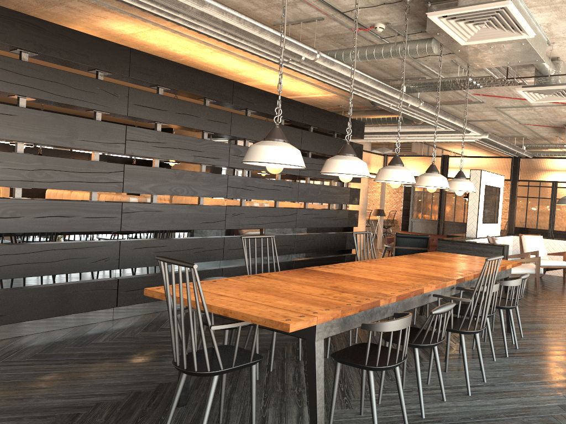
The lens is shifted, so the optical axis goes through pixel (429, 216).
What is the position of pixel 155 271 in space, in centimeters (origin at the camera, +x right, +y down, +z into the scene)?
(-298, 60, 501)

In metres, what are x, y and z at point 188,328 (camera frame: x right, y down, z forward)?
(-1.49, 0.70, 2.86)

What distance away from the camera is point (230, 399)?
306 centimetres

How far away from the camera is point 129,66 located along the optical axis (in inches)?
180

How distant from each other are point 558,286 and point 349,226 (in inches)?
162

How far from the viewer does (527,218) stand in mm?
12389

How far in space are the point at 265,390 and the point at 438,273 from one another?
5.39 feet

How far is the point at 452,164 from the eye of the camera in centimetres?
1230

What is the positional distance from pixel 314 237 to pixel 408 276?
12.3ft

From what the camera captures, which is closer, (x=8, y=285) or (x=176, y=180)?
(x=8, y=285)

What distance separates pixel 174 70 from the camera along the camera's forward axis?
4983mm

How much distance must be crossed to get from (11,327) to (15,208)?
1.03 m

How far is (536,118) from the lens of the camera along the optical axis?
27.8 feet

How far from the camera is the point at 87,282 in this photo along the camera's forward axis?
4383mm

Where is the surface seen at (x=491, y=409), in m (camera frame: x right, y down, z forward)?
(0.44, 1.34, 3.18)

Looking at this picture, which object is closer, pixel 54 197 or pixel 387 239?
pixel 54 197

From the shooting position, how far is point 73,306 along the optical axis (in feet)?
14.1

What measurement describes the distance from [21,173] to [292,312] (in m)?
3.25

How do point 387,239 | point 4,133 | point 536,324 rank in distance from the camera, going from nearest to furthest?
point 4,133
point 536,324
point 387,239

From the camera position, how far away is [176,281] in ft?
17.0

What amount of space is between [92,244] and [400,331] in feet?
11.7

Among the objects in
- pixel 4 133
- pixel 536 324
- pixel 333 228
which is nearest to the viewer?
pixel 4 133

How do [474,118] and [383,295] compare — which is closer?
[383,295]
